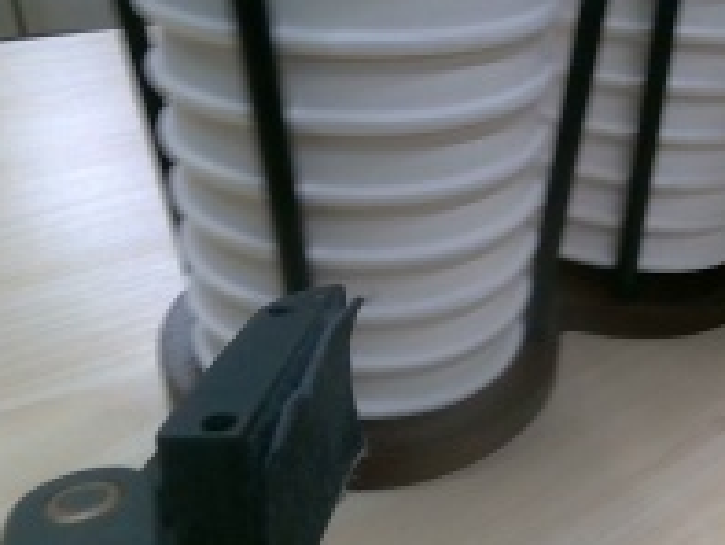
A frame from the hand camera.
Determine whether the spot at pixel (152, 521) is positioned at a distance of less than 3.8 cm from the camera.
Nope.
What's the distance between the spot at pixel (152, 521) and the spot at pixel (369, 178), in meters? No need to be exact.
0.10 m.
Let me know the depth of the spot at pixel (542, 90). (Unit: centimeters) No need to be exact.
17 cm.
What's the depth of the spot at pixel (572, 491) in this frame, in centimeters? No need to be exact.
18 cm.
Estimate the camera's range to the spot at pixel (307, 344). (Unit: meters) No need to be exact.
0.09 m.
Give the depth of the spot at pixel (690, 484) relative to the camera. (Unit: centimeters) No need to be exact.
18 cm.
